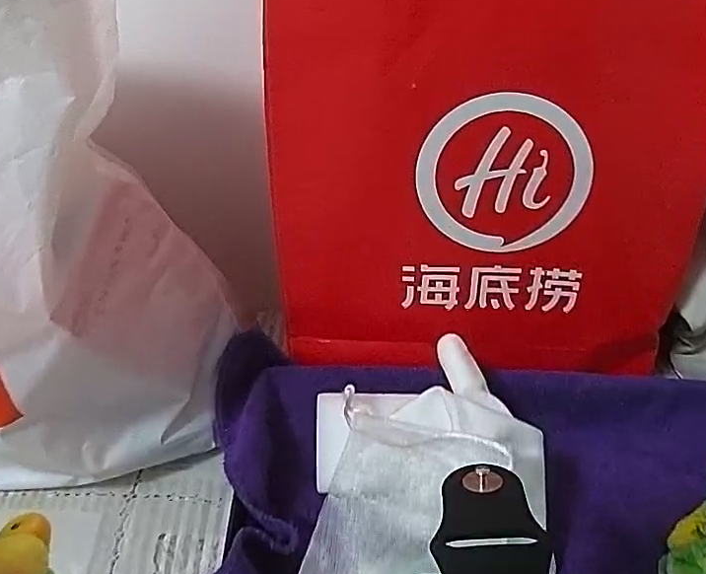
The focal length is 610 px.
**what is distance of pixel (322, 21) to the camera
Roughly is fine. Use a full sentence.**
The camera is separated from pixel (322, 21) by 0.25 m.

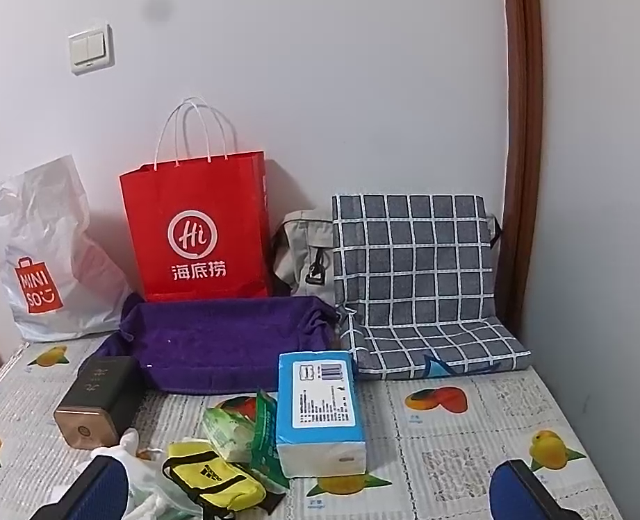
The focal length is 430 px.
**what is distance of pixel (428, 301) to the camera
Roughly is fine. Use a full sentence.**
The camera is separated from pixel (428, 301) by 0.68 m.

